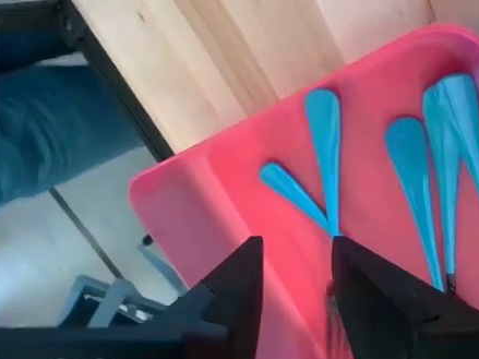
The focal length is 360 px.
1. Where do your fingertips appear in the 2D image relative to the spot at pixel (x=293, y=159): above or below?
Below
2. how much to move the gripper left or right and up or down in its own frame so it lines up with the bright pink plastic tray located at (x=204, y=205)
Left: 60mm; down: 42mm
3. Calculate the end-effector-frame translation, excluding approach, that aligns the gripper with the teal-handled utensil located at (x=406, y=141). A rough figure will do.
Right: 61mm; up: 16mm
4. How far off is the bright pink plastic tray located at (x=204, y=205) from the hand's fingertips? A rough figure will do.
Approx. 162mm
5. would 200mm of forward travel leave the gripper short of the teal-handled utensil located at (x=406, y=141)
No
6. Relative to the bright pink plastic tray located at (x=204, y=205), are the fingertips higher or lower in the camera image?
Lower
